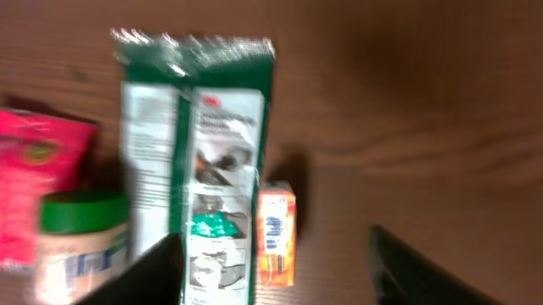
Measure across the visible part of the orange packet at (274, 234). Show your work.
True span ≈ 2.9 cm
Opposite edges: (257, 234), (295, 234)
Apparent span = 295 − 257 = 38 px
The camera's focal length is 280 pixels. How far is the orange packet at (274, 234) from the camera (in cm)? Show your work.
Depth = focal length × true span / apparent span = 280 × 2.9 / 38 = 21.4 cm
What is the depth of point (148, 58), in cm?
26.3
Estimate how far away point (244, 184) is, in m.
0.25
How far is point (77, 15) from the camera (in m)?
0.27
